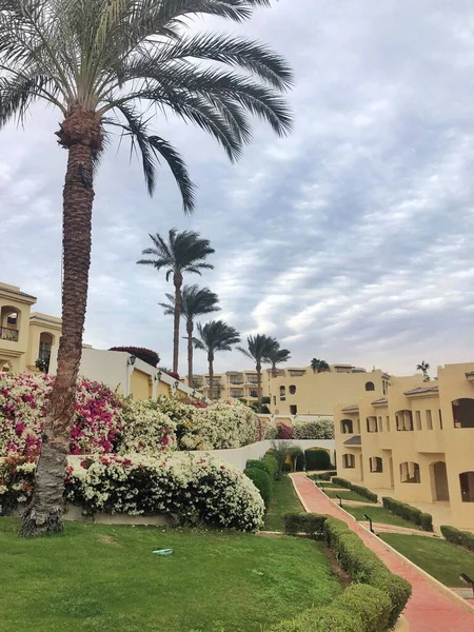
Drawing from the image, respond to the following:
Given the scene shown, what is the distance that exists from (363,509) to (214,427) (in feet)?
45.6

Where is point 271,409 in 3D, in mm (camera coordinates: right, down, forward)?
(5375, 14637, 76438)

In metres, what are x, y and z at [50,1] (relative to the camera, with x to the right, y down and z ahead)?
(-3.30, -5.56, 8.60)

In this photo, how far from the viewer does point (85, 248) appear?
29.0 feet

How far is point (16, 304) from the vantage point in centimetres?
3053

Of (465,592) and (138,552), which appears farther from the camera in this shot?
(465,592)

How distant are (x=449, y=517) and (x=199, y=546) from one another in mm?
21279

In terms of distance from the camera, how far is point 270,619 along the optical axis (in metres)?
5.89

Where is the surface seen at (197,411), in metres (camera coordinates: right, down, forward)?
(-1.32, 3.19, 16.30)

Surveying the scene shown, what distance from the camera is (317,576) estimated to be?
8.30 metres

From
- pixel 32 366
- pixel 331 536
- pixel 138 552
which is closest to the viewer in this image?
pixel 138 552

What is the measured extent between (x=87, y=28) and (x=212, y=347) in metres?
42.8

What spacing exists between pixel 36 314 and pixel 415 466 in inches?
1104

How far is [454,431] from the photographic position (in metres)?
24.2

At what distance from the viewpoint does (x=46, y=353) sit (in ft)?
118

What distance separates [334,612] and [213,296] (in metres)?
37.2

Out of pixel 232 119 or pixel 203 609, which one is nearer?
pixel 203 609

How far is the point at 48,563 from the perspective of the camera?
260 inches

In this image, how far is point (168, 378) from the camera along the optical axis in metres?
21.8

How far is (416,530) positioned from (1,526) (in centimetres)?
1892

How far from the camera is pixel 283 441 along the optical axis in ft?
151

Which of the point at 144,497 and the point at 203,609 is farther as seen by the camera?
the point at 144,497

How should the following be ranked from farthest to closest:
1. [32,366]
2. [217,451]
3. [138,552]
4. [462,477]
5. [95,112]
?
[32,366] → [462,477] → [217,451] → [95,112] → [138,552]
